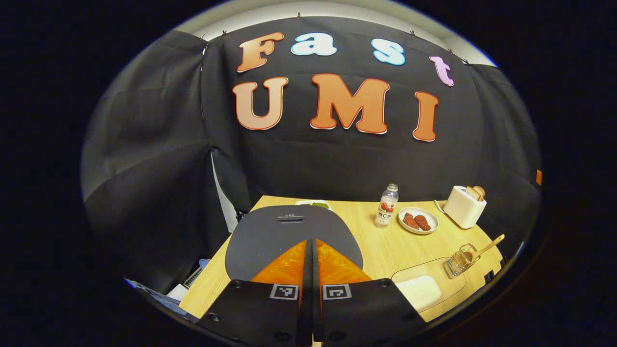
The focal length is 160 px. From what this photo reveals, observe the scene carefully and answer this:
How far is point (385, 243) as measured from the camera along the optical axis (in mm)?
441

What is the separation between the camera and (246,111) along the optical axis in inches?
27.86

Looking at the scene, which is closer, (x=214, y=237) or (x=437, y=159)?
(x=437, y=159)

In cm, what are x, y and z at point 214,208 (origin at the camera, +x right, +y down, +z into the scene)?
(-65.6, 26.7, 91.7)

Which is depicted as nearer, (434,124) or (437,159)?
(434,124)

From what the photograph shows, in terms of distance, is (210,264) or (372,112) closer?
(210,264)

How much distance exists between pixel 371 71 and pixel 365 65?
0.140ft

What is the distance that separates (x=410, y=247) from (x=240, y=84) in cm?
114.0

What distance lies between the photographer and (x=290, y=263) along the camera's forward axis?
99mm

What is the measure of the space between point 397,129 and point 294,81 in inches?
21.84

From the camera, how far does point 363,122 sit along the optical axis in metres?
0.64

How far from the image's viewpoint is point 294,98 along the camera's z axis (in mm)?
636

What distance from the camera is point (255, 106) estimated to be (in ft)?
2.24

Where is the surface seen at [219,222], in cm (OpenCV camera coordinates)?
(-66.2, 40.3, 96.6)

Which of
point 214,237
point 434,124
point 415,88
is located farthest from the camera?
point 214,237

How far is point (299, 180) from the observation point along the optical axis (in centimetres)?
81.3

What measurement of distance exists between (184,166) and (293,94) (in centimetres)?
69.8

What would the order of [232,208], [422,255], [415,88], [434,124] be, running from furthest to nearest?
[232,208], [434,124], [415,88], [422,255]

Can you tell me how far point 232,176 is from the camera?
3.078 ft

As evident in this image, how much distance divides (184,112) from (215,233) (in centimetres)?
94.8

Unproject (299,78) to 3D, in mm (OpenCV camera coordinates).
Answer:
(-43, -514, 590)

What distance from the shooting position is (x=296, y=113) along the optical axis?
2.193 ft

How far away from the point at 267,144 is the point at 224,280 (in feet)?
2.31
